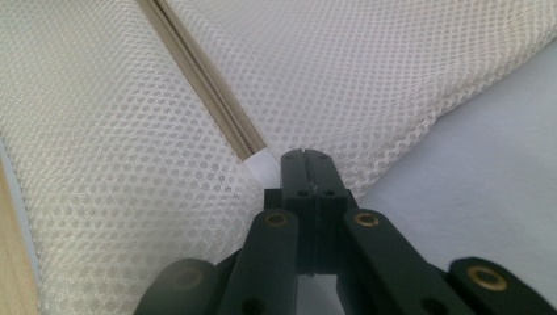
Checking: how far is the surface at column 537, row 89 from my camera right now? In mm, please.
140 mm from the camera.

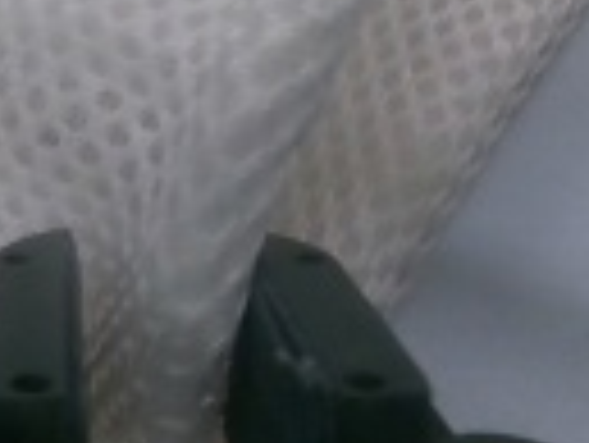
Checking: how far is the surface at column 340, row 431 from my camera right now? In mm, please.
72 mm from the camera.

